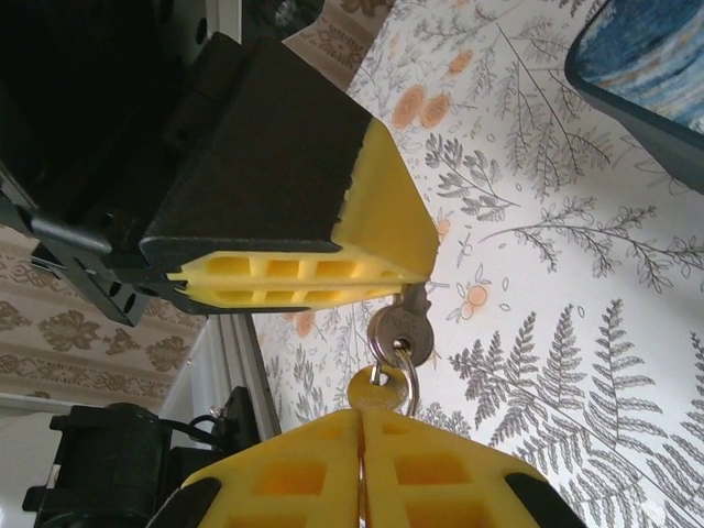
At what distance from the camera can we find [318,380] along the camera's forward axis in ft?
1.089

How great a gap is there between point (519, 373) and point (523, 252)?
0.060 m

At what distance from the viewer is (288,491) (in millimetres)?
70

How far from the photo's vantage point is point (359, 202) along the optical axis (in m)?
0.092

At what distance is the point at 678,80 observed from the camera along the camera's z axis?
4.12 inches

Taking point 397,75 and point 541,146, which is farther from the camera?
point 397,75

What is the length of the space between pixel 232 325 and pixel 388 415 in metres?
0.480

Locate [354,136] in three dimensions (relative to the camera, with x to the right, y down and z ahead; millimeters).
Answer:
(0, -29, 97)

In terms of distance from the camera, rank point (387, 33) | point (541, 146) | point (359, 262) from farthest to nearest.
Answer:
1. point (387, 33)
2. point (541, 146)
3. point (359, 262)

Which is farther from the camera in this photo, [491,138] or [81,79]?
[491,138]

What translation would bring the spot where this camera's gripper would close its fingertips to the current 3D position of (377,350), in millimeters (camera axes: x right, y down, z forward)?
(4, -14, 13)

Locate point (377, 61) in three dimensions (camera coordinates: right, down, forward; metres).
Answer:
(0.023, -0.207, 0.436)

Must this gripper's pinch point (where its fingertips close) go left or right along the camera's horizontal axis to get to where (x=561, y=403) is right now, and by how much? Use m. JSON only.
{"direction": "right", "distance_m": 0.084}

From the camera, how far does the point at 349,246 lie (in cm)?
8.9

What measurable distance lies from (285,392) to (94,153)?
0.311 m

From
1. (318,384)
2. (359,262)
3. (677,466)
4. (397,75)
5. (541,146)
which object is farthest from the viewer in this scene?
(397,75)

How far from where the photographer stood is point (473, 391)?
0.702 ft

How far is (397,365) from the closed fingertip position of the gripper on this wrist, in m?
0.019

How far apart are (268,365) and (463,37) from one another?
1.072 ft

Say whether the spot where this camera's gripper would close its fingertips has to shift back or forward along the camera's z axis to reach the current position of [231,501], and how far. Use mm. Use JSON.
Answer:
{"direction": "back", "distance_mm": 35}

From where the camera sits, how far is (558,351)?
18.5 cm

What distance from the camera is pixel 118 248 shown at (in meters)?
0.081

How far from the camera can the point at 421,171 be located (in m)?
0.312

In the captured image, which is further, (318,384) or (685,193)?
(318,384)

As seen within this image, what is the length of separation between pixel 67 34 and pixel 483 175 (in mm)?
226

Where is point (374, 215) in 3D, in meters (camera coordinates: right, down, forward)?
(0.004, -0.011, 0.095)

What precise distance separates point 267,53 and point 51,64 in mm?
44
